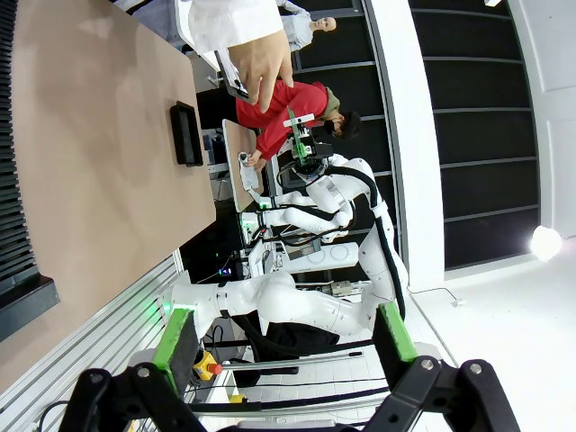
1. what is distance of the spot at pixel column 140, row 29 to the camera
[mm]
Approx. 651 millimetres
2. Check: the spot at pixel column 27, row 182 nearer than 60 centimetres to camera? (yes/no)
Yes
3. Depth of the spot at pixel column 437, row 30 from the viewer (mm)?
Approx. 4051 millimetres
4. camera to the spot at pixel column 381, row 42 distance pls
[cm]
Approx. 411.4 centimetres
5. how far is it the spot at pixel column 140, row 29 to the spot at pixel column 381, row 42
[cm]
Approx. 440.6 centimetres
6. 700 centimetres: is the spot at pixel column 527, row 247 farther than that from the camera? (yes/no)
No
